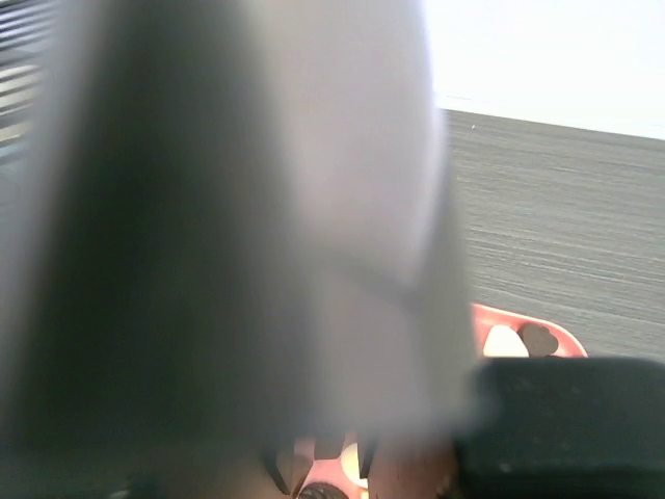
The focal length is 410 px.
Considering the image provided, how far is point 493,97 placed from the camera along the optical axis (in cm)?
43.6

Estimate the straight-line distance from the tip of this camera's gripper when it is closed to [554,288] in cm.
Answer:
26.2

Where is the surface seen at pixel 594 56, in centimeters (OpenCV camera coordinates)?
(24.3, -17.9, 37.6)

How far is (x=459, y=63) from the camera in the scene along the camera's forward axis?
1.376ft

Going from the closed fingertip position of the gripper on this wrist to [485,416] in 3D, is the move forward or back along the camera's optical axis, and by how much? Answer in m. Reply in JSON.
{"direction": "back", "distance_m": 0.117}

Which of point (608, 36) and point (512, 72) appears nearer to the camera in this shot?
point (608, 36)

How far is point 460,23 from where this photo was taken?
384 millimetres

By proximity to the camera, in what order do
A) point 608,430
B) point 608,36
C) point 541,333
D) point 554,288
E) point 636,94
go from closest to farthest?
point 608,430
point 541,333
point 554,288
point 608,36
point 636,94

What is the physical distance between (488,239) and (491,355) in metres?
0.107

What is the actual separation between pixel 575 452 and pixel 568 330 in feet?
1.104

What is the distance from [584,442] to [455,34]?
43.9 cm

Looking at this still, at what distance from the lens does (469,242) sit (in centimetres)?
36.0

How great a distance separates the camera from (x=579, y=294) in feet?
1.083

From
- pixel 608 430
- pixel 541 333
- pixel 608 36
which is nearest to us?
pixel 608 430

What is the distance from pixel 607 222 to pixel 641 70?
0.151 m

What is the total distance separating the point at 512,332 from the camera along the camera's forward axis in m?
0.303

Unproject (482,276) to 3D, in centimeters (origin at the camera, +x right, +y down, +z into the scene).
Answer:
(12.6, 2.3, 34.4)

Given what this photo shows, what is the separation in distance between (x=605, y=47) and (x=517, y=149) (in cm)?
11.1

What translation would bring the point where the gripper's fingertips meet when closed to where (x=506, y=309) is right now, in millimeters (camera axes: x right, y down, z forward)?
(143, 31, 180)

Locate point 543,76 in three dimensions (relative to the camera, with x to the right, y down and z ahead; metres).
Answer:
(0.211, -0.174, 0.406)

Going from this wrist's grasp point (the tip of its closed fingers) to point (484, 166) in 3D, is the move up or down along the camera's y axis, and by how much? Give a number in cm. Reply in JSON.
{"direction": "up", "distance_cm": 9.8}

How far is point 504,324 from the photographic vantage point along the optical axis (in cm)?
31.2

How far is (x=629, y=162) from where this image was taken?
38.7cm

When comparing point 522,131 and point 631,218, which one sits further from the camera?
point 522,131

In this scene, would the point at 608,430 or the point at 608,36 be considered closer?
the point at 608,430

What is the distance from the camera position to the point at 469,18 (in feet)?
1.237

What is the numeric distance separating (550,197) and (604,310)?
112 millimetres
